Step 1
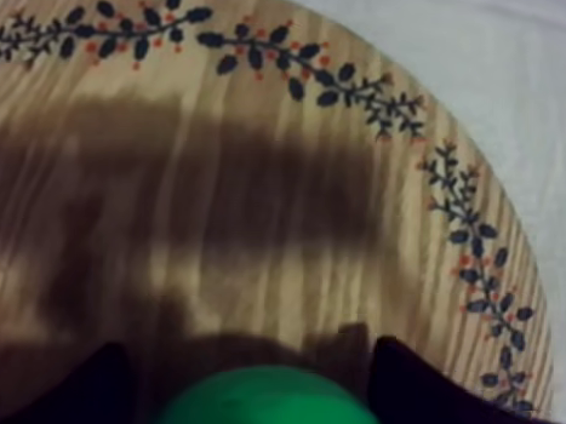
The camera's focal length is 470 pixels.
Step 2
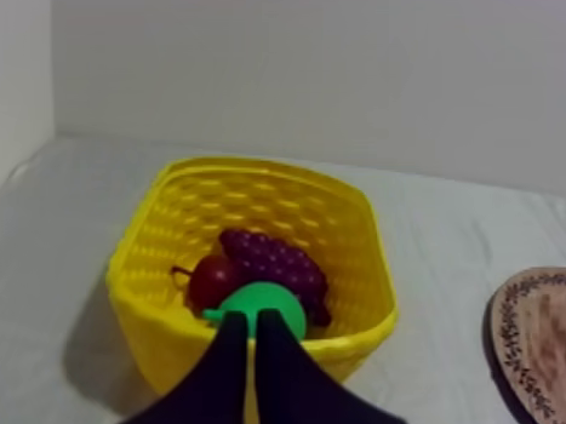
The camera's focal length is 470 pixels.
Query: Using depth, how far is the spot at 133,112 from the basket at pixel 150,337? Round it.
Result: Estimated: 0.51 metres.
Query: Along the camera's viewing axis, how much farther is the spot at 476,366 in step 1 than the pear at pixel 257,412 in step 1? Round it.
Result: Something like 0.06 metres.
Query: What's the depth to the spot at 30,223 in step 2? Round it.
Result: Close to 0.50 metres.
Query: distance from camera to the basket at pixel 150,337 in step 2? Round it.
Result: Estimated at 0.27 metres.
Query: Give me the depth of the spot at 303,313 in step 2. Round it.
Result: 0.38 metres, roughly.
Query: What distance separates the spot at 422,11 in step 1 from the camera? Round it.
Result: Somewhere near 0.19 metres.
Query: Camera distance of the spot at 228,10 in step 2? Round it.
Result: About 0.62 metres from the camera.
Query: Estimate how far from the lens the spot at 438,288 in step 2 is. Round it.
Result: About 0.48 metres.
